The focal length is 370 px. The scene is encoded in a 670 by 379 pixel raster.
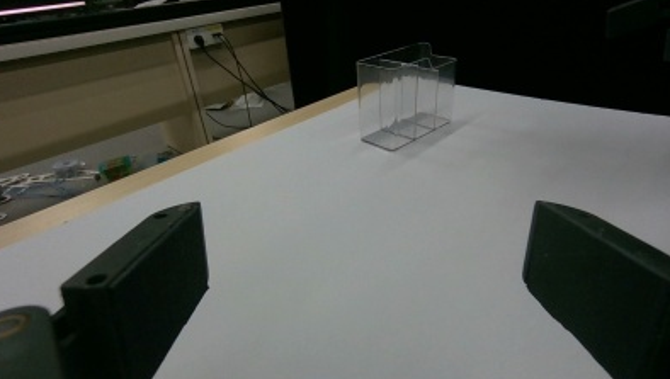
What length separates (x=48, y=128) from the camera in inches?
50.55

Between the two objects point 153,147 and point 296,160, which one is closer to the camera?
point 296,160

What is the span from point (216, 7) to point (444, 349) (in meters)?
1.245

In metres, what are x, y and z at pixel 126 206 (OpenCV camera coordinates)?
(-0.223, 0.018, 0.395)

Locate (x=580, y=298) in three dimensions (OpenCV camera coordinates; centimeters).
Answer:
(5.4, 2.4, 8.0)

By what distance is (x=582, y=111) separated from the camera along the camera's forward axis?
0.518 metres

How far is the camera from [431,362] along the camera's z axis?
21.7cm

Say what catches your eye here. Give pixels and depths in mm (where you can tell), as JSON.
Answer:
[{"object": "clear plastic container", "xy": [405, 94]}, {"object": "white table", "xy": [385, 243], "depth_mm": 311}, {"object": "pale wooden leg", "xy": [191, 82], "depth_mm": 1581}]

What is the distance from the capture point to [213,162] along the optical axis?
468 mm

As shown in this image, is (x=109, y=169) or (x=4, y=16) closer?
(x=4, y=16)

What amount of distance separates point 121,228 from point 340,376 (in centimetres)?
26.6

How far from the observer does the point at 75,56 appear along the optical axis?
1265mm

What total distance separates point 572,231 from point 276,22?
6.074ft

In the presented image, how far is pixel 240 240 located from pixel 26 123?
4.402ft

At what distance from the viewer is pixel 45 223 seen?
1.352 feet

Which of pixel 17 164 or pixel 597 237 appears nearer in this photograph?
pixel 597 237

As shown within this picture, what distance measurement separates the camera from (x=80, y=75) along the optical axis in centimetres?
129.4

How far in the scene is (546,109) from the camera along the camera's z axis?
0.532 meters
